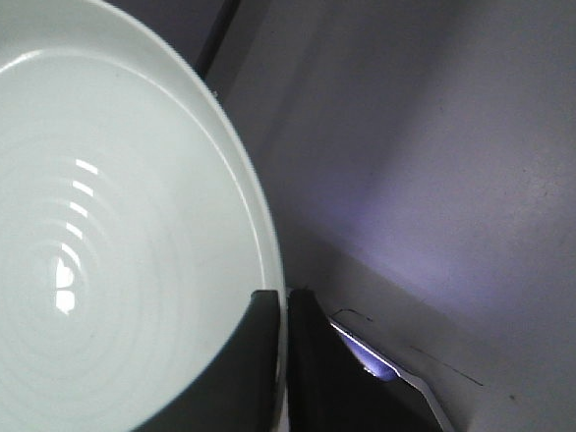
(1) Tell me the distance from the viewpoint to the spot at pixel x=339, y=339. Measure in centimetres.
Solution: 9.3 centimeters
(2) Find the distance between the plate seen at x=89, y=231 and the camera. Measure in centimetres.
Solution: 15.3 centimeters
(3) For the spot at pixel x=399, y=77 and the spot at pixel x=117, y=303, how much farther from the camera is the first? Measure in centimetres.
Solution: 91.8 centimeters
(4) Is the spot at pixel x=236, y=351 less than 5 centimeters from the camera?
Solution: nope
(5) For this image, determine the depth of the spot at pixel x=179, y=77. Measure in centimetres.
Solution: 13.9 centimeters
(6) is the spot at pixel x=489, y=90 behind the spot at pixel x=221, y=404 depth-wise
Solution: yep
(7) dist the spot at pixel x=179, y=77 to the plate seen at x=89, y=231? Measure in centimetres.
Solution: 5.6 centimeters
